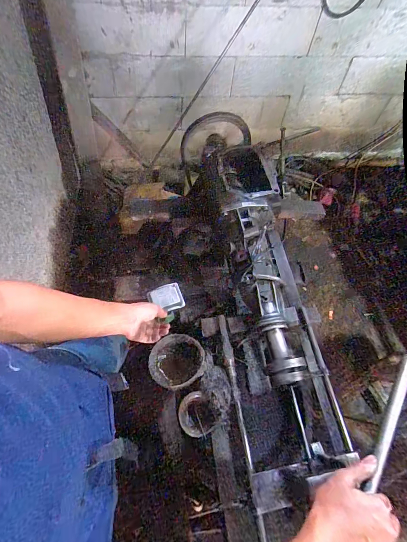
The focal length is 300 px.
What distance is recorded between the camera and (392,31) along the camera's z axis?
1305 mm

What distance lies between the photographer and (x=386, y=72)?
4.814ft

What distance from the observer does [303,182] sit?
1.803 m

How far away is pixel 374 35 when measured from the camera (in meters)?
1.314

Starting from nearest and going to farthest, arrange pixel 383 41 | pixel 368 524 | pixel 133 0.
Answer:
pixel 368 524 → pixel 133 0 → pixel 383 41

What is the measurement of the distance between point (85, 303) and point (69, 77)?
1321 millimetres

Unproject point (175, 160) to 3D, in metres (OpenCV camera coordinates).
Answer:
(-0.166, -0.655, 1.714)

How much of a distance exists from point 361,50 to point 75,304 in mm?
1712

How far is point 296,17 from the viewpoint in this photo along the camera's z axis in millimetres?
1187

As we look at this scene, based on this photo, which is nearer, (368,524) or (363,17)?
(368,524)

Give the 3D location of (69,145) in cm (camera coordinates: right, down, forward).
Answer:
(-66.3, -61.9, 140.2)

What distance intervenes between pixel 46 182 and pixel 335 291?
58.62 inches

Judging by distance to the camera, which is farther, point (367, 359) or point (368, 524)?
point (367, 359)

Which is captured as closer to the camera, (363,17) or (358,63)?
(363,17)

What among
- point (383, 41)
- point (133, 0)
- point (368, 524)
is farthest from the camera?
point (383, 41)

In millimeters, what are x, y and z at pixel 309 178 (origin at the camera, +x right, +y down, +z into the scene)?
(648, -573, 1811)

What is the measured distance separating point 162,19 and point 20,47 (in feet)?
1.847

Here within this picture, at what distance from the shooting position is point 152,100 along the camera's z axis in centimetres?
142.4

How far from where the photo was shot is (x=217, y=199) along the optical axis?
857mm

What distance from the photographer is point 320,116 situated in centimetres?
162.0

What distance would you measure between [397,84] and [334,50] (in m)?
0.446

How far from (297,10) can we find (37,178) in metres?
1.285

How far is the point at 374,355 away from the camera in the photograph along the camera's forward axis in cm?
138.8
